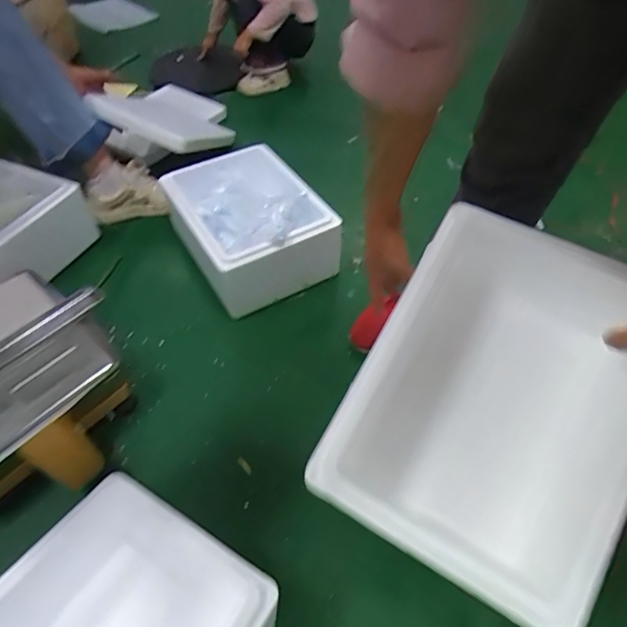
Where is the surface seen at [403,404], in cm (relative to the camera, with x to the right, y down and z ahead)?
(11.1, 11.3, 57.7)

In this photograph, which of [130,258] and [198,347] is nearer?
[198,347]

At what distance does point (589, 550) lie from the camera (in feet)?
1.32

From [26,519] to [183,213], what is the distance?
0.61 m

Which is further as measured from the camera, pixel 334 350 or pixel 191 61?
pixel 191 61

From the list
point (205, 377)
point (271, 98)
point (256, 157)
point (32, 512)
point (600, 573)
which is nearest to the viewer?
point (600, 573)

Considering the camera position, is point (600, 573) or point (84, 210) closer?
point (600, 573)

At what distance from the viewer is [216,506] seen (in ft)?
2.28

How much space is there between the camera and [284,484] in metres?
0.73

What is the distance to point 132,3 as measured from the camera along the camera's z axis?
89.45 inches

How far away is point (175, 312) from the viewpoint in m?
0.94

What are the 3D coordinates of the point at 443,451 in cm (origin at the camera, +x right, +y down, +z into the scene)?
(15.5, 16.5, 55.7)

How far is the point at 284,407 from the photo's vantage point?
0.82m

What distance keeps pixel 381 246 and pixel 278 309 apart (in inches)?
16.34

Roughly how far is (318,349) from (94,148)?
27.37 inches

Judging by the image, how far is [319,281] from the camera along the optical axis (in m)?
1.00

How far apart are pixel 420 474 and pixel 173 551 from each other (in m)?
0.36

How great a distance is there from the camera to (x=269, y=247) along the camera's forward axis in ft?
2.82

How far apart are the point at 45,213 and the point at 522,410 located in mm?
952

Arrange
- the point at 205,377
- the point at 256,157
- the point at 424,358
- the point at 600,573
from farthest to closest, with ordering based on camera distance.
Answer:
the point at 256,157, the point at 205,377, the point at 424,358, the point at 600,573

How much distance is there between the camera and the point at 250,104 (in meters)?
1.56

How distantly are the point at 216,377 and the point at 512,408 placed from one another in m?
0.51

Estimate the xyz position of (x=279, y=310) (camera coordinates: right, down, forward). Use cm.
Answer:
(-7.0, -0.6, 97.3)
